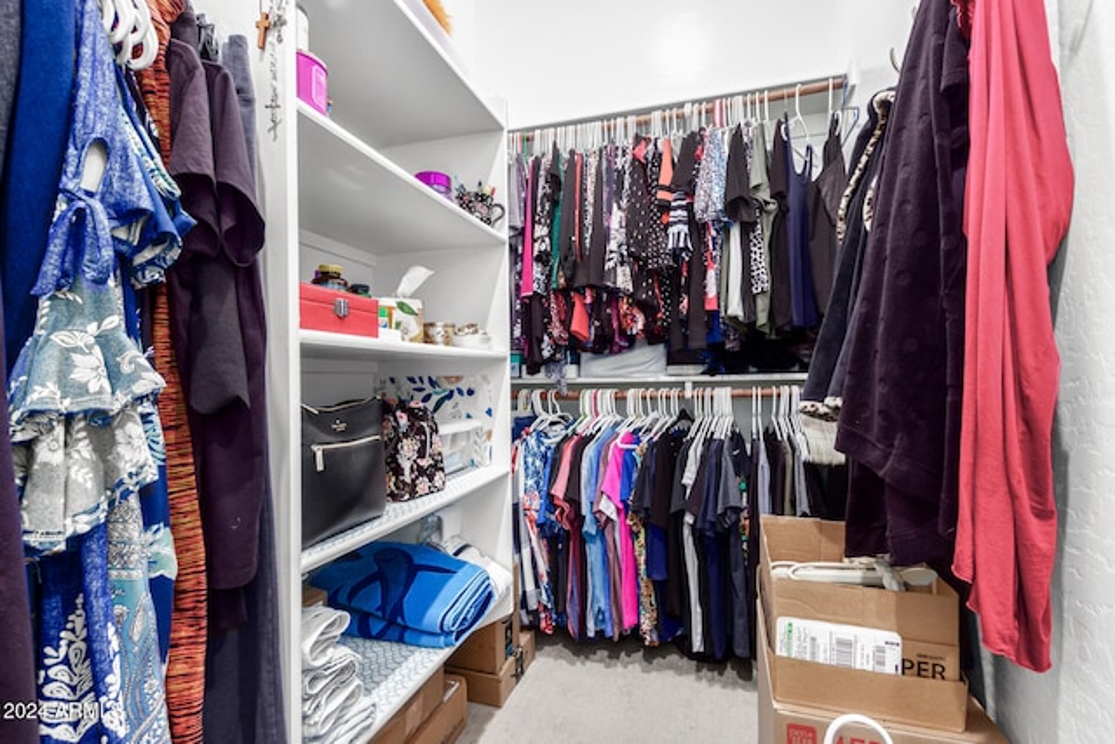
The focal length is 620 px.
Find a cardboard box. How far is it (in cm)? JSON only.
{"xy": [866, 612], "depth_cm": 108.4}
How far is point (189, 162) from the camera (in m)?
0.910
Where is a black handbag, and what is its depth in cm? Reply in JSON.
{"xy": [342, 467], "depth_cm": 129.4}
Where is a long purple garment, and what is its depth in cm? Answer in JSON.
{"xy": [220, 317], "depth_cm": 94.9}
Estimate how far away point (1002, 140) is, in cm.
80.8
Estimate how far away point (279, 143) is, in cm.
108.5
